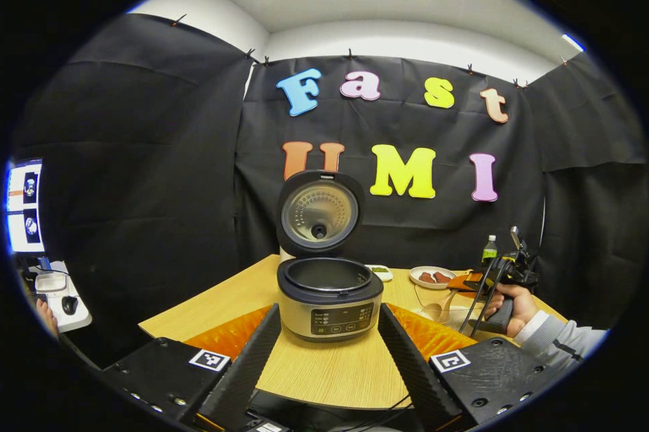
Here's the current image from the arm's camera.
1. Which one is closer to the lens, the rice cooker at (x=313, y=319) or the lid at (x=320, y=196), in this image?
rice cooker
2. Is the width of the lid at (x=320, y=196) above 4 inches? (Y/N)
Y
